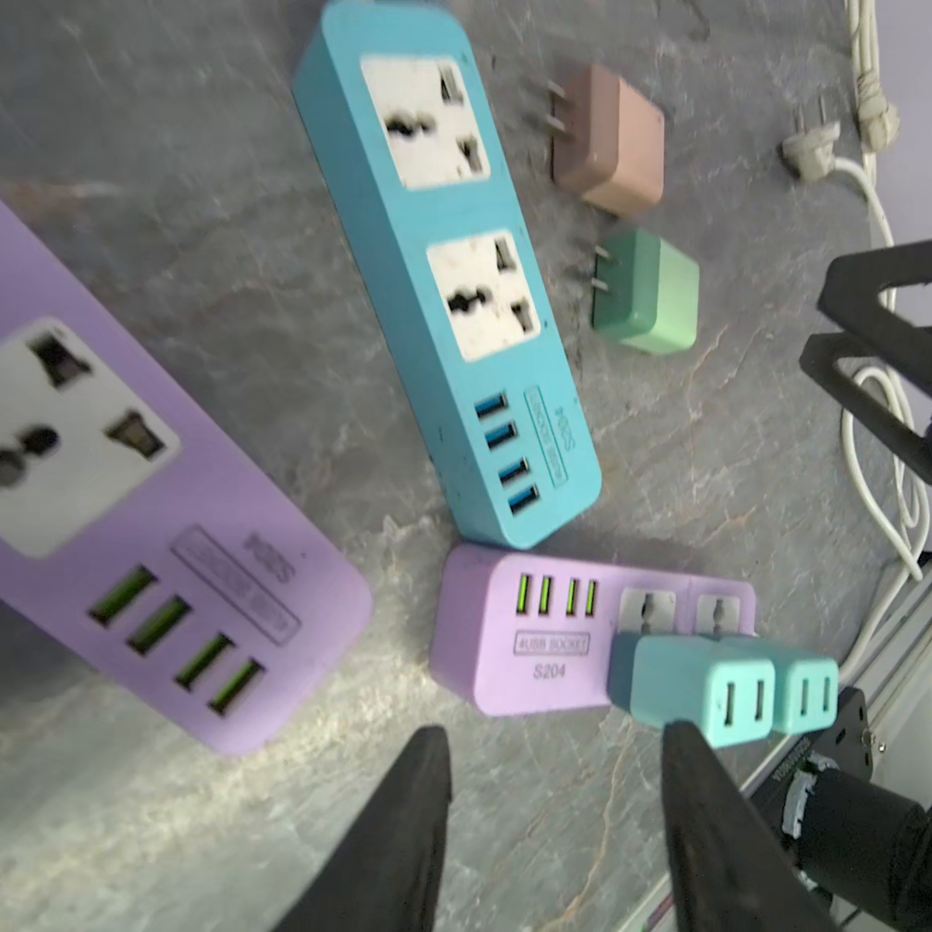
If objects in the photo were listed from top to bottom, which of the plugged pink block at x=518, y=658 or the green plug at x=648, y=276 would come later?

the plugged pink block

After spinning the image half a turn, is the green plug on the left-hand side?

yes

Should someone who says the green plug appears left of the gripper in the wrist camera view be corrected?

yes

